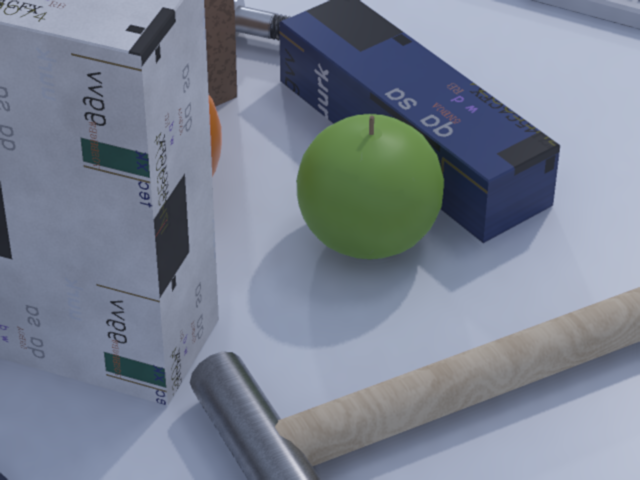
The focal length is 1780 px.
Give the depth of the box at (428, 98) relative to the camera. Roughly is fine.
approx. 37 inches
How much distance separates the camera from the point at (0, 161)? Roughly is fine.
approx. 30 inches
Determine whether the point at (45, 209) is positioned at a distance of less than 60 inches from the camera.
yes
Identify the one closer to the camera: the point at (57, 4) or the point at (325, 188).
the point at (57, 4)
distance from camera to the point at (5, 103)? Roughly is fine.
approx. 29 inches
